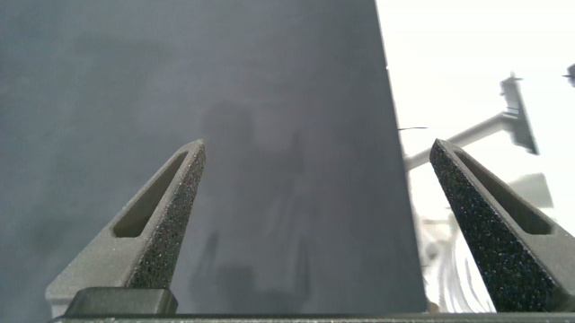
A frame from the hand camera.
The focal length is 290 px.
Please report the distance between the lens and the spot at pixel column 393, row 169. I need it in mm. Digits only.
431
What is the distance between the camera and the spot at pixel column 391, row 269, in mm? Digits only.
389
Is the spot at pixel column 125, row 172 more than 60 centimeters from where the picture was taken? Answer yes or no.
no
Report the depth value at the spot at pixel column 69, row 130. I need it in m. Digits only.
0.324
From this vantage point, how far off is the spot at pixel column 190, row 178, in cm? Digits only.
10.7
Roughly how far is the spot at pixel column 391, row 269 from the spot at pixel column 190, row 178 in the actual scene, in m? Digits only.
0.357
